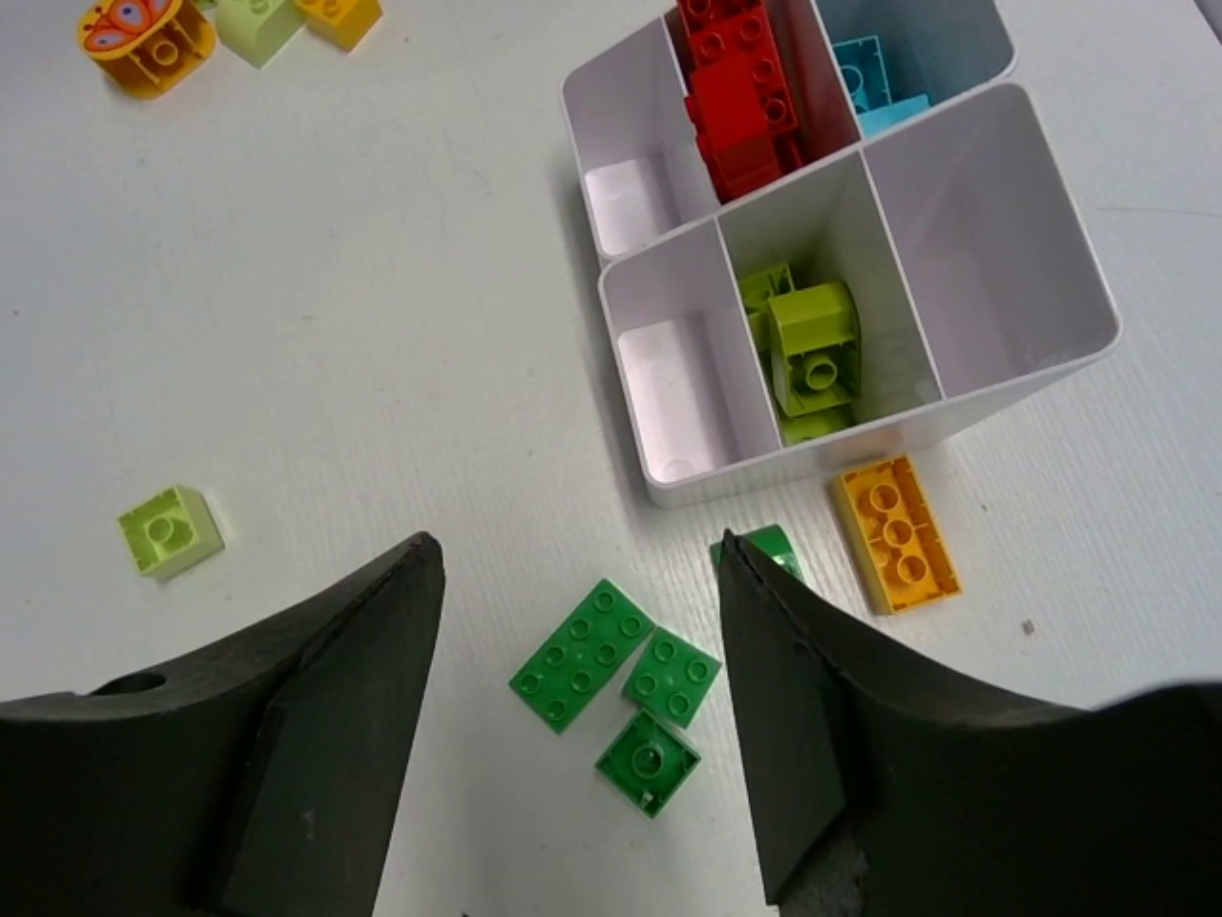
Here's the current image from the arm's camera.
Does the green brick at [604, 629] stay within the width that fits between gripper fingers opened to 0.014 m? True or false?
Answer:
False.
The orange lego at [902, 554] doesn't move. Which way, right or left, does the green brick at [604, 629] need to travel in the image to reach it?
Answer:
Right.
